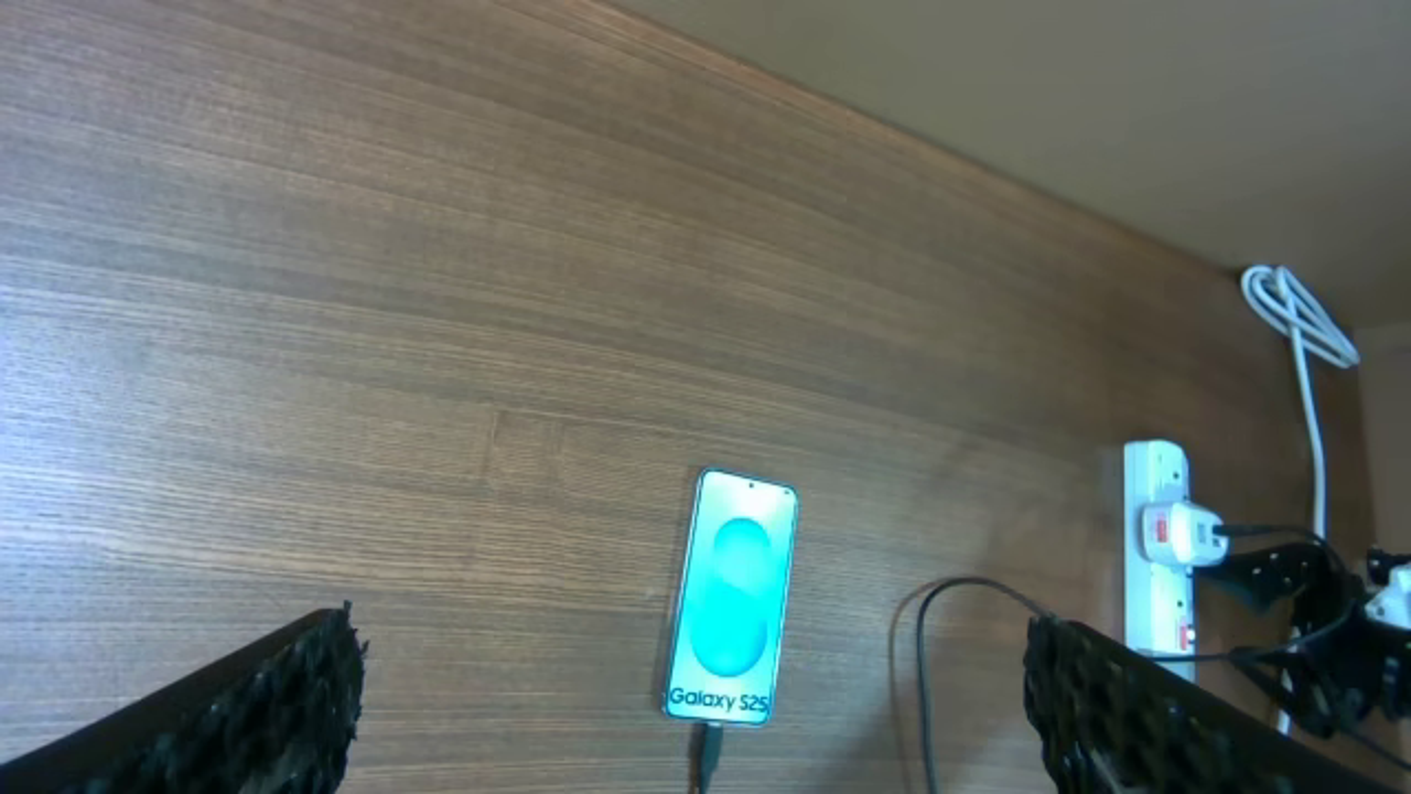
> I'm wondering how far the socket at (1158, 609) is from the phone at (728, 638).
A. 0.13 metres
B. 0.08 metres
C. 0.23 metres
D. 0.39 metres
D.
> Which of the two, the phone at (728, 638) or the socket at (1158, 609), is further from the camera?
A. the phone
B. the socket
B.
> What length does the phone at (728, 638) have?
A. 0.07 metres
B. 0.14 metres
B.
